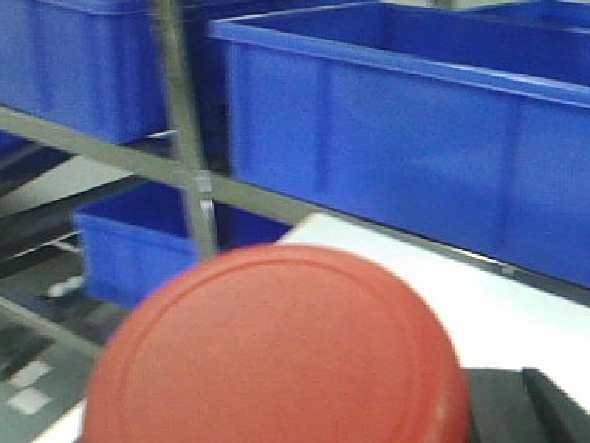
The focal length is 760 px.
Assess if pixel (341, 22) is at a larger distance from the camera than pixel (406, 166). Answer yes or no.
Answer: Yes
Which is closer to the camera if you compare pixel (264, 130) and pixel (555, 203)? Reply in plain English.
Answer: It's pixel (555, 203).
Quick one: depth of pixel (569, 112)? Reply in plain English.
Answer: 610 mm, roughly.
